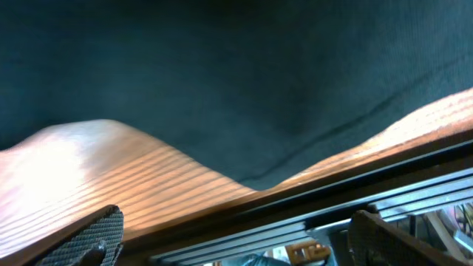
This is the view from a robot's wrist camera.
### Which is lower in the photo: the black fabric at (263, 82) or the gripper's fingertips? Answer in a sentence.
In the photo, the gripper's fingertips appear lower than the black fabric at (263, 82).

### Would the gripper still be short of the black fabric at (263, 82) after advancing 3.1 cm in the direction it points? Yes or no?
No

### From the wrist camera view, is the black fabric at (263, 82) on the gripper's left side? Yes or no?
No

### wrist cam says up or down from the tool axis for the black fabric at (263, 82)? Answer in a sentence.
I'd say up.

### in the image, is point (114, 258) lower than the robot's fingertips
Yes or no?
Yes.

